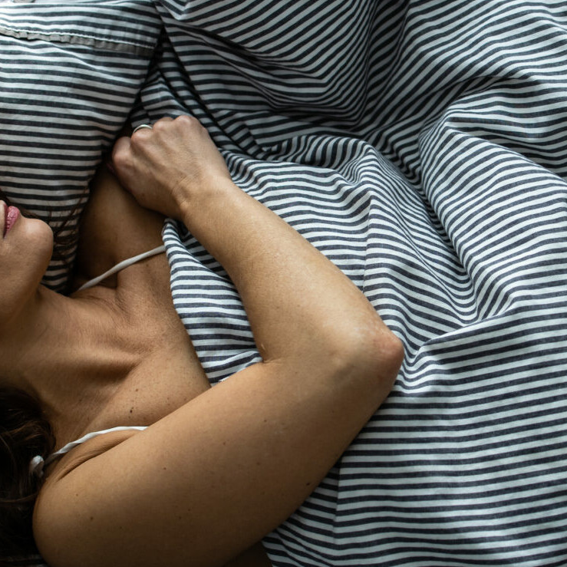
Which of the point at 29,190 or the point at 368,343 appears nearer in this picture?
the point at 368,343

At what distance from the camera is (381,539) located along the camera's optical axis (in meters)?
0.87

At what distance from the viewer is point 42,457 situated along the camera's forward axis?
105 centimetres

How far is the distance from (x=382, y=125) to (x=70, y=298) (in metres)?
0.48

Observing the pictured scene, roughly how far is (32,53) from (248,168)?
0.31 metres

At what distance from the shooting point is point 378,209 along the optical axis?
0.97 meters

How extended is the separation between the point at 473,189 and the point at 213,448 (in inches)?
16.8

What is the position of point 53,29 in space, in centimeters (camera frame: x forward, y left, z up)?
(110, 30, 34)

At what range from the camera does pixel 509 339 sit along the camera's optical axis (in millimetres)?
858

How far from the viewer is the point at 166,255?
110 centimetres

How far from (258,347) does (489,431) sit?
0.91ft

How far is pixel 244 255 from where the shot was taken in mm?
957

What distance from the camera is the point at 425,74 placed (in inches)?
42.1

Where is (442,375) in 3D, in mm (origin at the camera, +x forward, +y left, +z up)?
(877, -172, -99)

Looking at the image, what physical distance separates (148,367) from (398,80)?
50 centimetres

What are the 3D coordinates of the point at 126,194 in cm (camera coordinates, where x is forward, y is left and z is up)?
(115, 22, 12)

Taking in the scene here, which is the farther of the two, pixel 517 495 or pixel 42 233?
pixel 42 233

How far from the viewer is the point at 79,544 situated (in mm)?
948

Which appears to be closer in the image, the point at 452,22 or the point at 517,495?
the point at 517,495

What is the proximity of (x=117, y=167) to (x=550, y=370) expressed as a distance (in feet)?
2.05

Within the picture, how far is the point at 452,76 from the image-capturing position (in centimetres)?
104
